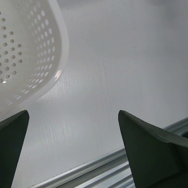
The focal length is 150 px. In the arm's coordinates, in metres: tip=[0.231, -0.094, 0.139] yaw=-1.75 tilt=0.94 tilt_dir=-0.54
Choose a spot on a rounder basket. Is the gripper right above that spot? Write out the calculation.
Rounder basket: at (46, 47)
Where the gripper would land: (41, 104)
Gap right in the image ≈ -0.004 m
Gap up in the image ≈ 0.086 m
Image right, in the arm's axes = (cos(yaw), sin(yaw)) = (cos(-1.75), sin(-1.75)) = (-0.178, -0.984)
Image up, in the arm's axes = (-sin(yaw), cos(yaw)) = (0.984, -0.178)
Move = gap right × image right + gap up × image up = -0.004 × (-0.178, -0.984) + 0.086 × (0.984, -0.178) = (0.085, -0.011) m
Goal = tip + move = (0.231, -0.094) + (0.085, -0.011) = (0.316, -0.105) m
Distance to move = √(0.085² + (-0.011)²) = 0.086 m
Lined up (within 0.02 m)? 0.086 ≥ 0.02, so no
